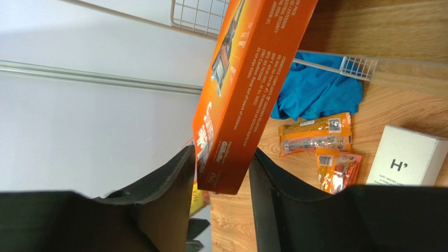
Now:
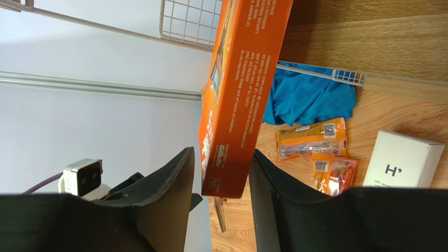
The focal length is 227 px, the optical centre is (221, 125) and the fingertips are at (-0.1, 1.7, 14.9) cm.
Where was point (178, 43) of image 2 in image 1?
[189, 32]
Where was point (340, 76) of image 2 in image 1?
[348, 70]
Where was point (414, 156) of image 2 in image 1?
[420, 151]
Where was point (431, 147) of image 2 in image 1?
[438, 142]
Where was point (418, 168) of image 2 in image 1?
[425, 163]
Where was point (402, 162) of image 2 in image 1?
[408, 157]
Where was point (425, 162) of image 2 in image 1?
[432, 157]
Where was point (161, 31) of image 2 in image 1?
[172, 19]
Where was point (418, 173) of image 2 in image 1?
[424, 168]
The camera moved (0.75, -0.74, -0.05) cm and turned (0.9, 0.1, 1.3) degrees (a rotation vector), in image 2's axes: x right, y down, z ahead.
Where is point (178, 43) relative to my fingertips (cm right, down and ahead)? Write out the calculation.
Same point in image 1: (189, 32)
Lens distortion: small
With the camera's turn undone = (189, 32) rotated by (-0.9, -0.1, -1.3) degrees = (187, 37)
Shift in x = 187 - 178 = 9 px, too small to triangulate
Depth ~ 19.7 cm
Right of the camera = (x - centre x) * depth / focal length = (178 - 221) * 19.7 / 227 = -3.7 cm
Down from the camera = (y - centre y) * depth / focal length = (43 - 125) * 19.7 / 227 = -7.1 cm
Offset = (right, down, depth) - fingertips = (-3.7, -7.1, 19.7) - (-0.1, 1.7, 14.9) = (-3.6, -8.8, 4.8) cm
Would closing now pinch that exact spot? no
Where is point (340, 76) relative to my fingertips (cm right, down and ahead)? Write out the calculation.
Same point in image 1: (348, 70)
Lens distortion: small
With the camera's turn undone = (348, 70) rotated by (-0.9, -0.1, -1.3) degrees = (346, 71)
Shift in x = 346 - 340 = 6 px, too small to triangulate
Depth ~ 33.0 cm
Right of the camera ~ 17.5 cm
Down from the camera ~ -7.2 cm
Offset = (right, down, depth) - fingertips = (17.5, -7.2, 33.0) - (-0.1, 1.7, 14.9) = (17.6, -8.9, 18.1) cm
Would closing now pinch that exact spot? no
